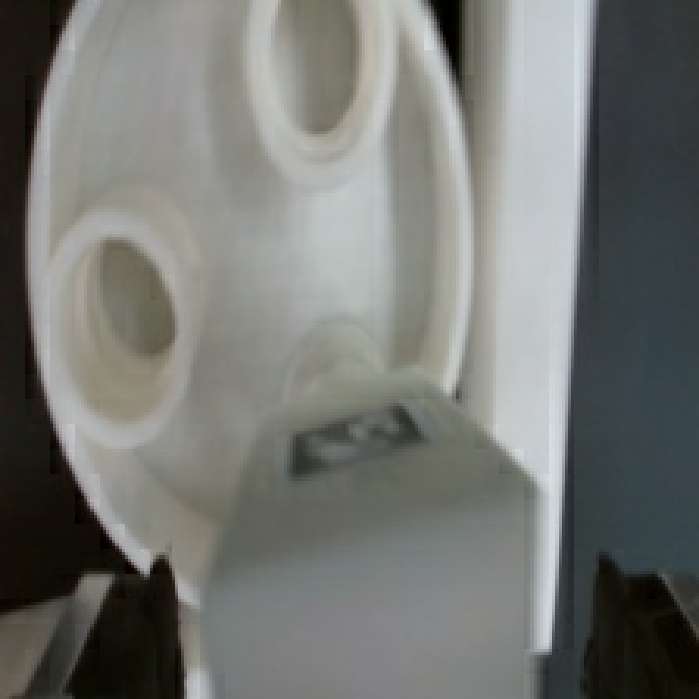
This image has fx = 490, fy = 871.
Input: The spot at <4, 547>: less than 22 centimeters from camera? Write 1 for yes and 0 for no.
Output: 1
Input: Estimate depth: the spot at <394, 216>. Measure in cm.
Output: 13.5 centimeters, roughly.
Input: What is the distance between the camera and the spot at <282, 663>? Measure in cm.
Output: It's roughly 6.1 centimeters from the lens.
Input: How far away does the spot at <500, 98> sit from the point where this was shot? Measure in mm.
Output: About 112 millimeters from the camera.
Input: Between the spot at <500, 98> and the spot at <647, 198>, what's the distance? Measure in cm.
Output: roughly 7.1 centimeters
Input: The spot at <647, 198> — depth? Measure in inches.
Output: It's about 6.0 inches away.
